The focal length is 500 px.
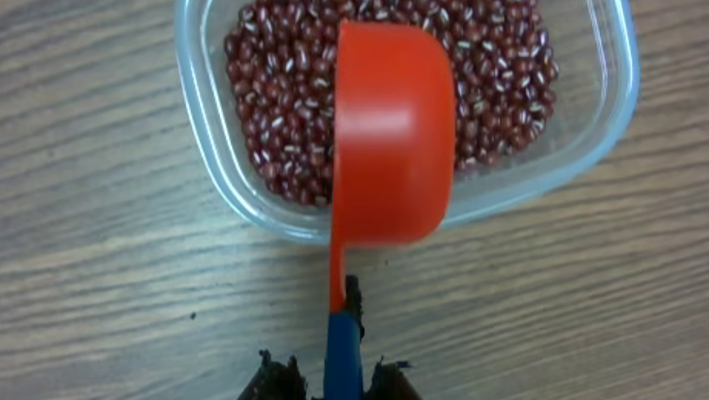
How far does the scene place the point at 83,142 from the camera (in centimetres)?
23.2

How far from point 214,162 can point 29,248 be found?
12.7cm

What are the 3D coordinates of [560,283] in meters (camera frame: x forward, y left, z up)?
(0.259, -0.106, -0.043)

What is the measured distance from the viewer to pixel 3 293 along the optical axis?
0.229 m

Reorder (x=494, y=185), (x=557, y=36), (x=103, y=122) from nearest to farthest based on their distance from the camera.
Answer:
(x=494, y=185) → (x=103, y=122) → (x=557, y=36)

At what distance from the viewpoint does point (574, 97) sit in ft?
0.837

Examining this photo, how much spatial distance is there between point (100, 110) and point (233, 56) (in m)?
0.081

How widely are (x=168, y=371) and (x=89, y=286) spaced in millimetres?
55

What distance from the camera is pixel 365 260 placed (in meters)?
0.248

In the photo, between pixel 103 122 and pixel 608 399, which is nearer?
pixel 103 122

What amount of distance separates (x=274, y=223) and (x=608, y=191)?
183 millimetres

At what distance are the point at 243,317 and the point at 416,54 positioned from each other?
161 millimetres

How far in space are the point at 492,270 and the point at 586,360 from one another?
0.071m

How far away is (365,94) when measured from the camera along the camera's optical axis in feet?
0.416

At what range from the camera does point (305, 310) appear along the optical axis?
24.5 centimetres

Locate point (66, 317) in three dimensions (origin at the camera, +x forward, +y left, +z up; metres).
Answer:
(0.233, 0.137, -0.056)

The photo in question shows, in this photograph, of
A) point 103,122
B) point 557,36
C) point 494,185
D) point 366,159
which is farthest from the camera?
point 557,36

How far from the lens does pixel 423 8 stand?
8.12 inches

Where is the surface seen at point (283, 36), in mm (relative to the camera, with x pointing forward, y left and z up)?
(195, 28, 64)

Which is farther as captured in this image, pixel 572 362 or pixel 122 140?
pixel 572 362

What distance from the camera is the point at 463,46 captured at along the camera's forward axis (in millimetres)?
212

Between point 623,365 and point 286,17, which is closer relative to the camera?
point 286,17

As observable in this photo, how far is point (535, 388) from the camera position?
10.22 inches
